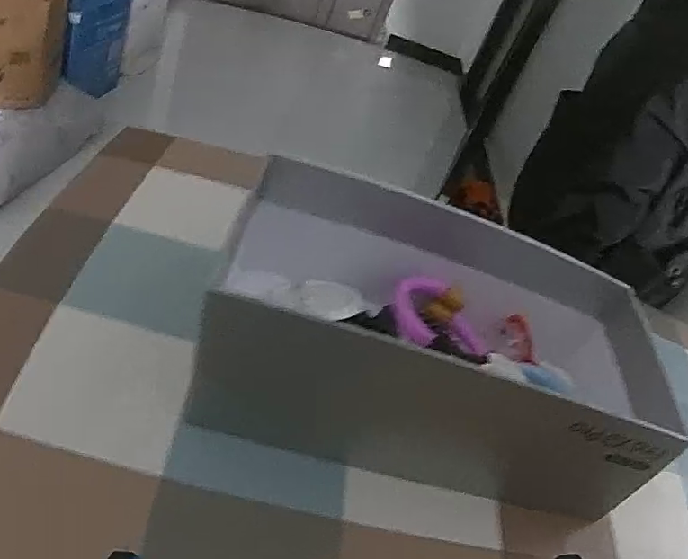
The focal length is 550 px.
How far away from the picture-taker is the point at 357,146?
1.427 metres

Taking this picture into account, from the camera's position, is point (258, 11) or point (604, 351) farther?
point (258, 11)

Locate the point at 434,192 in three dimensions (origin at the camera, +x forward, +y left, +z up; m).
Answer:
(1.373, -0.223, 0.223)

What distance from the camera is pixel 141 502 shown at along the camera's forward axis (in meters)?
0.155

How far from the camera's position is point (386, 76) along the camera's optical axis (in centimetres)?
202.5

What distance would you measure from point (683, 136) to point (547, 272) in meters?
0.324

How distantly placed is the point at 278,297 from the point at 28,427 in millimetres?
122

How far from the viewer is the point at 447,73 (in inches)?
94.12

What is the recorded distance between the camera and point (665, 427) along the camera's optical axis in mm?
189

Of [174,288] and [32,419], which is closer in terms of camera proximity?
[32,419]

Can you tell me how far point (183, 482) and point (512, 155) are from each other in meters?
1.275

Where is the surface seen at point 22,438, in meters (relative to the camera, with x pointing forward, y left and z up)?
(0.157, 0.108, -0.047)

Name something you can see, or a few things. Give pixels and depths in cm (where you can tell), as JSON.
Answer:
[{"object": "purple ring-shaped bangle", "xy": [422, 310]}, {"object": "open grey cardboard box", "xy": [417, 391], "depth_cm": 16.5}]

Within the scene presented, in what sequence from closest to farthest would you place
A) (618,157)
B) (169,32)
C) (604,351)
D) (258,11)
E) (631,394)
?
(631,394)
(604,351)
(618,157)
(169,32)
(258,11)

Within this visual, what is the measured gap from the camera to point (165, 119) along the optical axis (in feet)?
4.115

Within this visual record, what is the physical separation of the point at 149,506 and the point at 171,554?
18 mm

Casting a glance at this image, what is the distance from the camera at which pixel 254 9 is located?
2.291 metres

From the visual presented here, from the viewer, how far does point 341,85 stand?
1773 millimetres
